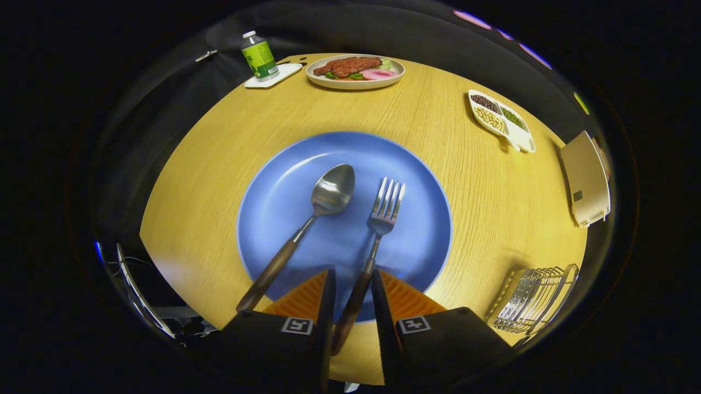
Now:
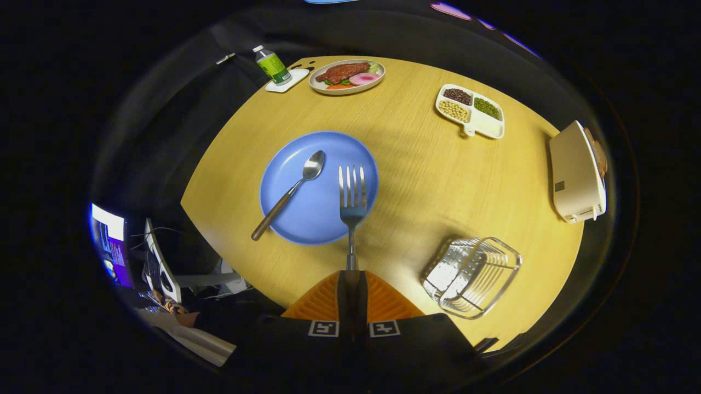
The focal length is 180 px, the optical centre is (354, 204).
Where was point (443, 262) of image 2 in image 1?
[512, 298]
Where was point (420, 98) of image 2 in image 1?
[450, 102]
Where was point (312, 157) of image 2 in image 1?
[330, 175]
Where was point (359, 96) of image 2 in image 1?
[378, 93]
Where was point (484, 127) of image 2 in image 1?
[519, 139]
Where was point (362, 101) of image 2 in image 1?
[384, 100]
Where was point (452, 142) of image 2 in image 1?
[498, 157]
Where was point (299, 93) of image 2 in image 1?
[291, 88]
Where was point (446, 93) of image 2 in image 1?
[473, 99]
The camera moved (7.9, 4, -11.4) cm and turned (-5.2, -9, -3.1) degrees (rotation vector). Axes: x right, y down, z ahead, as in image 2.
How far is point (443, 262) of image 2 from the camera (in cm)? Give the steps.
Match in image 1: (512, 298)
Lens distortion: too large to triangulate
Depth by eye ≈ 21.4 cm
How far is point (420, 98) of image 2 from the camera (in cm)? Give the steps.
Match in image 1: (450, 102)
Lens distortion: too large to triangulate
Depth by eye ≈ 30.9 cm
